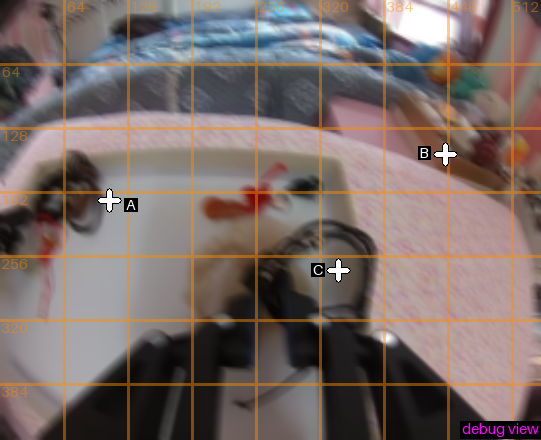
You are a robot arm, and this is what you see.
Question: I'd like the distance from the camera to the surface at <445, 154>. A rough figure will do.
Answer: 29cm

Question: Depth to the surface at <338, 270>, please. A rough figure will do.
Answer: 15cm

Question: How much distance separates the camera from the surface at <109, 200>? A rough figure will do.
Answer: 16cm

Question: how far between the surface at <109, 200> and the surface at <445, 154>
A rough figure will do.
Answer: 50cm

